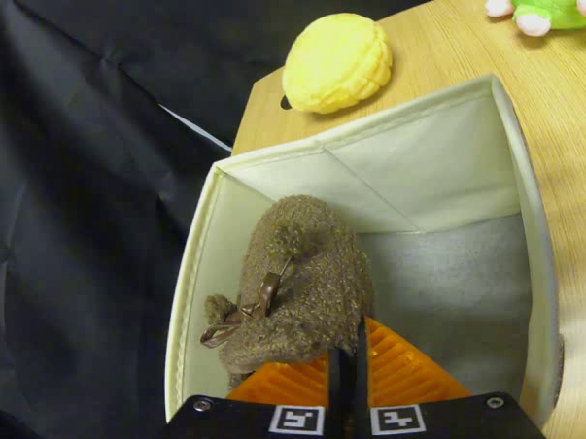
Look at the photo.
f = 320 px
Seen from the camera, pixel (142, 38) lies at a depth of 619 millimeters.
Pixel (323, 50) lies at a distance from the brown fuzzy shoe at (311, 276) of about 333 millimeters.
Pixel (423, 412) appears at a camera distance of 62 millimeters.
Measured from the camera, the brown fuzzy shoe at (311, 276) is 137 millimeters away.
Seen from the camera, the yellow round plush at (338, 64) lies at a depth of 331 millimeters.
